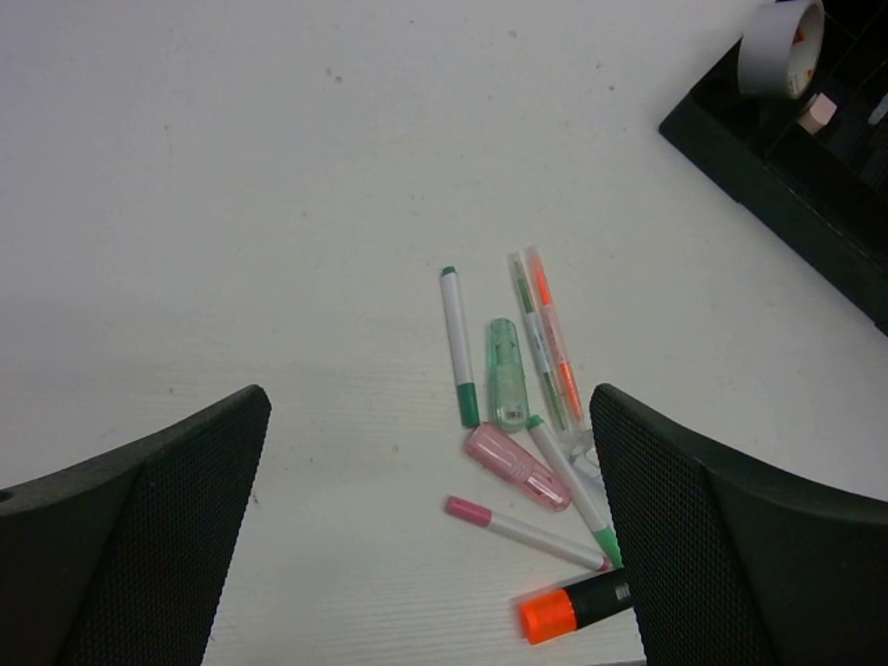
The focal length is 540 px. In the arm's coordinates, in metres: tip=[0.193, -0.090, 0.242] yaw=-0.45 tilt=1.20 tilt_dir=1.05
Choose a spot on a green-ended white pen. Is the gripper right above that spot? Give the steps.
Green-ended white pen: at (541, 433)
Spot straight below the gripper: (368, 491)
Gap right in the picture: about 0.123 m
Gap up in the picture: about 0.043 m
Picture right, in the arm's axes = (cos(yaw), sin(yaw)) = (cos(-0.45), sin(-0.45)) = (0.900, -0.435)
Picture up, in the arm's axes = (-sin(yaw), cos(yaw)) = (0.435, 0.900)
Move = gap right * picture right + gap up * picture up = 0.123 * (0.900, -0.435) + 0.043 * (0.435, 0.900) = (0.129, -0.015) m
Target = tip + move = (0.193, -0.090) + (0.129, -0.015) = (0.322, -0.105) m
Length of the move = sqrt(0.129^2 + (-0.015)^2) = 0.130 m
Lined up (within 0.02 m)? 0.130 >= 0.02, so no
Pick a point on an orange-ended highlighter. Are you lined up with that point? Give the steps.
Orange-ended highlighter: at (550, 319)
Spot straight below the gripper: (368, 491)
Gap right in the picture: about 0.133 m
Gap up in the picture: about 0.132 m
Picture right, in the arm's axes = (cos(yaw), sin(yaw)) = (cos(-0.45), sin(-0.45)) = (0.900, -0.435)
Picture up, in the arm's axes = (-sin(yaw), cos(yaw)) = (0.435, 0.900)
Move = gap right * picture right + gap up * picture up = 0.133 * (0.900, -0.435) + 0.132 * (0.435, 0.900) = (0.177, 0.061) m
Target = tip + move = (0.193, -0.090) + (0.177, 0.061) = (0.370, -0.029) m
Length of the move = sqrt(0.177^2 + 0.061^2) = 0.187 m
Lined up (within 0.02 m)? 0.187 >= 0.02, so no
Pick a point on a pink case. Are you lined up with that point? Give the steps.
Pink case: at (491, 447)
Spot straight below the gripper: (368, 491)
Gap right in the picture: about 0.083 m
Gap up in the picture: about 0.030 m
Picture right, in the arm's axes = (cos(yaw), sin(yaw)) = (cos(-0.45), sin(-0.45)) = (0.900, -0.435)
Picture up, in the arm's axes = (-sin(yaw), cos(yaw)) = (0.435, 0.900)
Move = gap right * picture right + gap up * picture up = 0.083 * (0.900, -0.435) + 0.030 * (0.435, 0.900) = (0.088, -0.009) m
Target = tip + move = (0.193, -0.090) + (0.088, -0.009) = (0.281, -0.099) m
Length of the move = sqrt(0.088^2 + (-0.009)^2) = 0.088 m
Lined up (within 0.02 m)? 0.088 >= 0.02, so no
